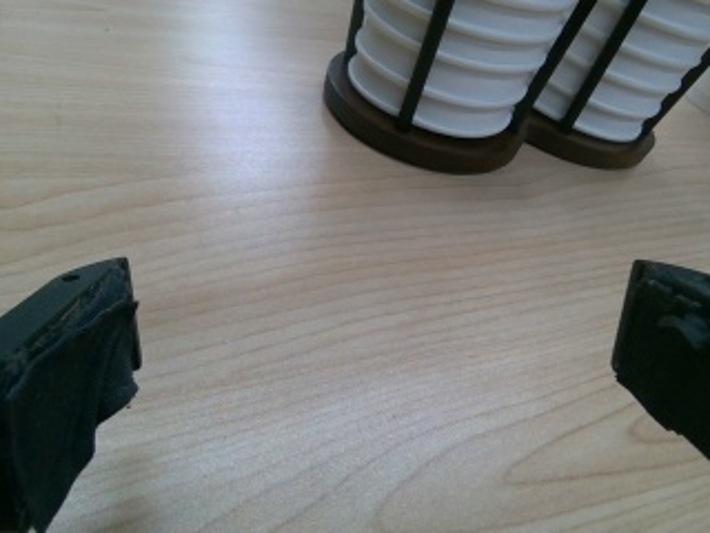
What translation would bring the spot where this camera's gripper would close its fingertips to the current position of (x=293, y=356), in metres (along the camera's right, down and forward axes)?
(-0.021, 0.024, 0.026)

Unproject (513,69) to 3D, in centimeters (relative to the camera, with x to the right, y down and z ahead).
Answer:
(6.6, -8.2, 20.4)

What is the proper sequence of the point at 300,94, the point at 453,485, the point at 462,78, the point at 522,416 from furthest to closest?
the point at 300,94
the point at 462,78
the point at 522,416
the point at 453,485

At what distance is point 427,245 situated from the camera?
18.7 centimetres

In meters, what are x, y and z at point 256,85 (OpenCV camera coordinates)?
(-0.050, -0.091, 0.239)

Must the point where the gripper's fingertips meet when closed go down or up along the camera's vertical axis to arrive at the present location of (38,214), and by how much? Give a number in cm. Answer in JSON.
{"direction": "up", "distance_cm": 1.9}

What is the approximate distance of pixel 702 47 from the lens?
0.24m

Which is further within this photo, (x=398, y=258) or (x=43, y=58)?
(x=43, y=58)

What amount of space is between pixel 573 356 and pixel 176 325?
0.426 feet

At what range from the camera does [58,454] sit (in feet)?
0.21

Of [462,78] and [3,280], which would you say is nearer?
[3,280]

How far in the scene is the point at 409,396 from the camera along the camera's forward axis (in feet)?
0.46

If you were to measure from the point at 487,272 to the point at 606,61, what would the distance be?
5.23 inches

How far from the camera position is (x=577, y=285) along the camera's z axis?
0.639 ft

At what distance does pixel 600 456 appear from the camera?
0.467 feet

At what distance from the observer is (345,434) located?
12.6cm

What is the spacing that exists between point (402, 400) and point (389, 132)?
0.410ft

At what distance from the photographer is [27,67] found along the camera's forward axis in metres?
0.20

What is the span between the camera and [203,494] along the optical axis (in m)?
0.11

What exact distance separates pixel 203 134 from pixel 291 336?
10.6cm

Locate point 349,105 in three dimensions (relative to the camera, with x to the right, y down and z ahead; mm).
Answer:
(-3, -75, 224)

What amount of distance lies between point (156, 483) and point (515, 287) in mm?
137

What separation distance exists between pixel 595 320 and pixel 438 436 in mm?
87

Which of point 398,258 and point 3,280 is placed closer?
point 3,280

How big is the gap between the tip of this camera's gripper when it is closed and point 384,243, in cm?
7.1

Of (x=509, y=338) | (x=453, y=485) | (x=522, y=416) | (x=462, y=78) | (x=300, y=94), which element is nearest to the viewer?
(x=453, y=485)

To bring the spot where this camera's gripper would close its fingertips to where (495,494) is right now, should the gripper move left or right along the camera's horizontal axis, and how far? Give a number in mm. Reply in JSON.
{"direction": "right", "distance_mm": 33}
